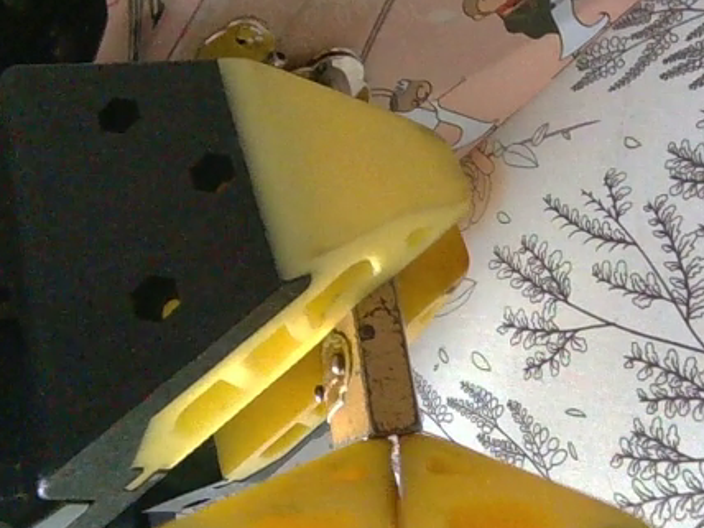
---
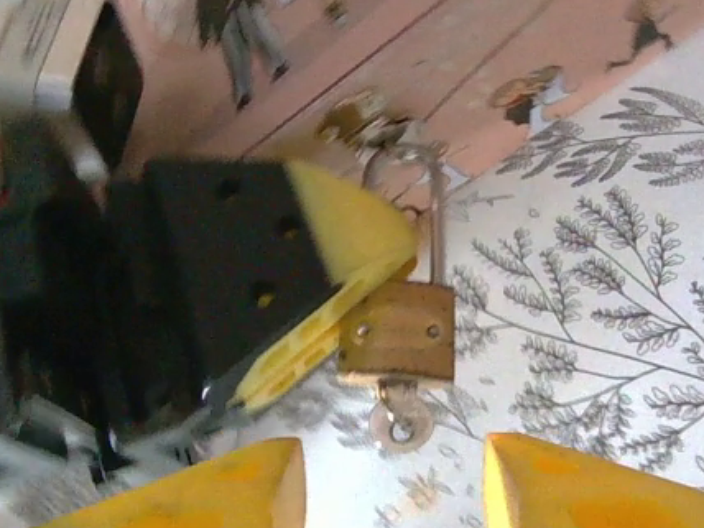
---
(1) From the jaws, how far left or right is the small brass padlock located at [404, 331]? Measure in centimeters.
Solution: Right by 0.4 centimetres
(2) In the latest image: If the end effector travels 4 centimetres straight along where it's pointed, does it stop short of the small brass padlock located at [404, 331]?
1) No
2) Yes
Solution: 2
